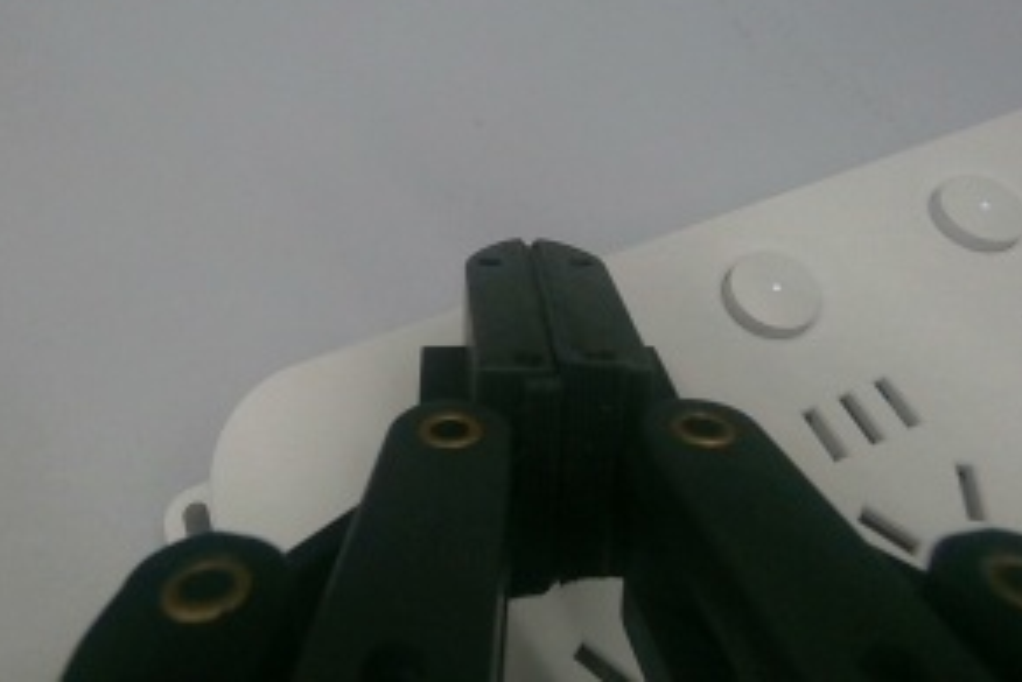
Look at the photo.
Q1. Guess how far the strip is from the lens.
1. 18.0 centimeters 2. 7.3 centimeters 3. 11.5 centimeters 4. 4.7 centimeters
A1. 3

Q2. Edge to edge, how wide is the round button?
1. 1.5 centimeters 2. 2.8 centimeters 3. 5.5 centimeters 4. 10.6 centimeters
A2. 1

